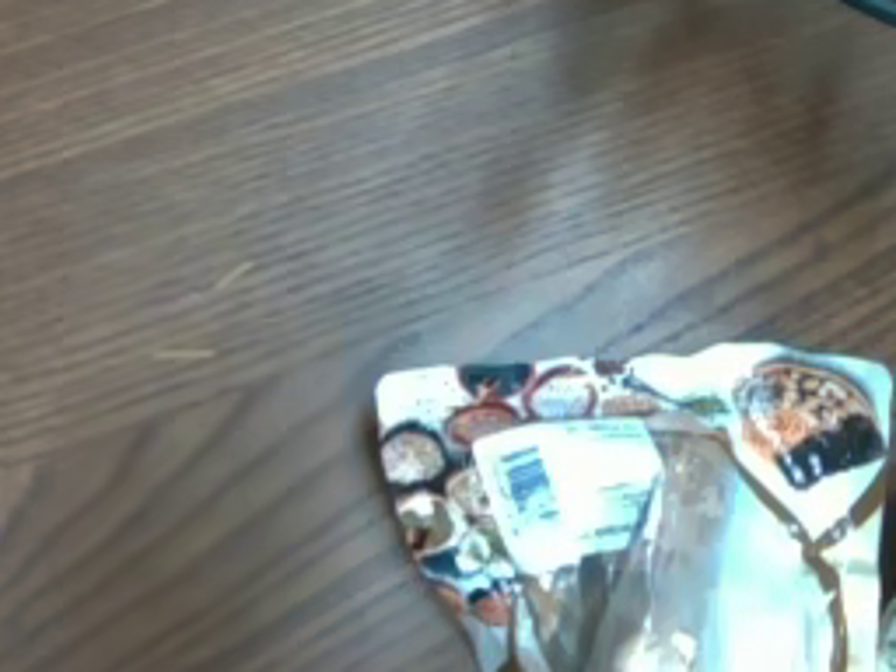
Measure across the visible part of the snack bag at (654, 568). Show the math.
Actual span ≈ 13.2 cm
Edges: (421, 568), (876, 568)
Apparent span = 876 − 421 = 455 px
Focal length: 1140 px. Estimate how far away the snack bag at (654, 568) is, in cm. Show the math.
Depth = focal length × actual span / apparent span = 1140 × 13.2 / 455 = 33.1 cm
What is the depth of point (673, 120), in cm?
39.3
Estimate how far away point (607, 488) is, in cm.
31.4
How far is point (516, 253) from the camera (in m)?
0.375
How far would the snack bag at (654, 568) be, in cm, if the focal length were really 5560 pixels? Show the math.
Depth = focal length × actual span / apparent span = 5560 × 13.2 / 455 = 161.3 cm
